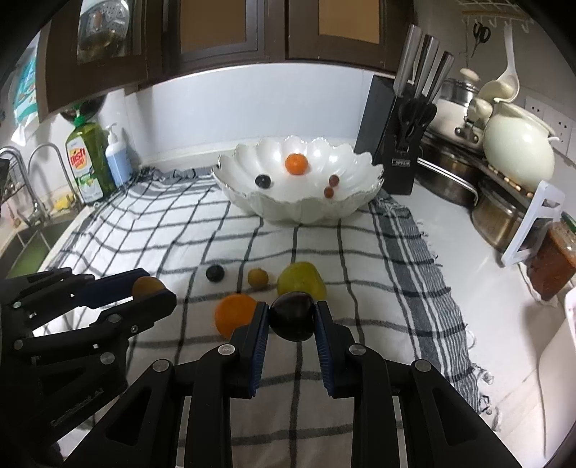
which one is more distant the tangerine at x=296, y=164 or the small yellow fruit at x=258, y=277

The more distant is the tangerine.

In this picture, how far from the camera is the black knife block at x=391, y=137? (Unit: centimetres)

About 33.4 centimetres from the camera.

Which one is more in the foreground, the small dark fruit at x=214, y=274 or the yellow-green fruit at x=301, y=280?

the yellow-green fruit

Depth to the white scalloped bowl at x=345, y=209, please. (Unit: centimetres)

It's roughly 27.9 centimetres from the lens.

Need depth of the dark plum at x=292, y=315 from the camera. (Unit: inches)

Somewhere near 4.4 inches.

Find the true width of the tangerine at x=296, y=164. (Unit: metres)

I'd put it at 0.049 metres.

